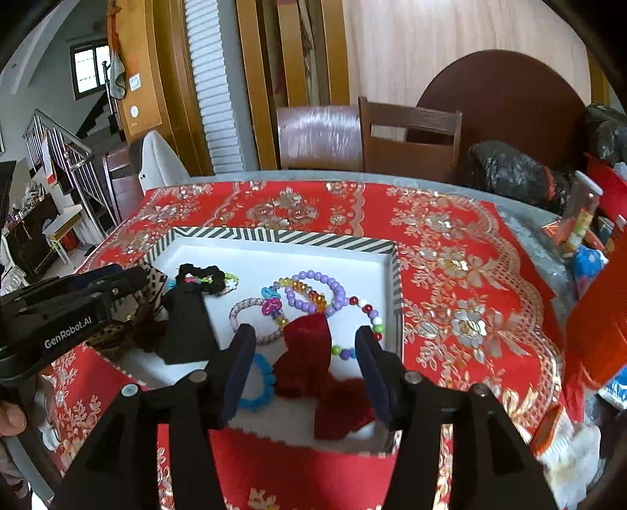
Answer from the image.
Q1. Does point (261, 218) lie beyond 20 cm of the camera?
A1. Yes

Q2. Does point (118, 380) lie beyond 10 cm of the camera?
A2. Yes

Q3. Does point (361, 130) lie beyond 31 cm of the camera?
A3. Yes

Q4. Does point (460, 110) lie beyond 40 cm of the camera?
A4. Yes

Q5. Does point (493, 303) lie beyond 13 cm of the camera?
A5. Yes

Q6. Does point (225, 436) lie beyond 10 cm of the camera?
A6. Yes

